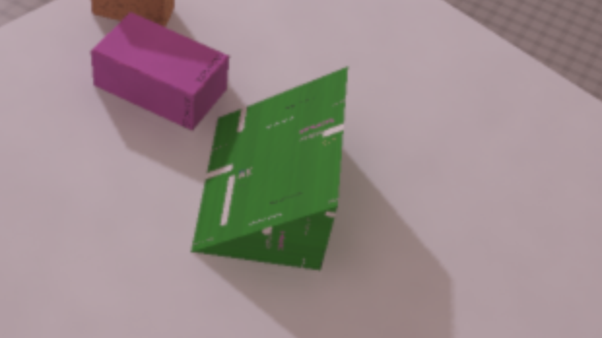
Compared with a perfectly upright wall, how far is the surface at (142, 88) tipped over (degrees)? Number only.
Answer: 0
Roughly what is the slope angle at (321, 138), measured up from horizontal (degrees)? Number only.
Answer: 39
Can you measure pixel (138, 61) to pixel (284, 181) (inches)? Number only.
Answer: 4
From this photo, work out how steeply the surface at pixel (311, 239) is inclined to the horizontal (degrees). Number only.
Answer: 90
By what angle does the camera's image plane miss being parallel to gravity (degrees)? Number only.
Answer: 48
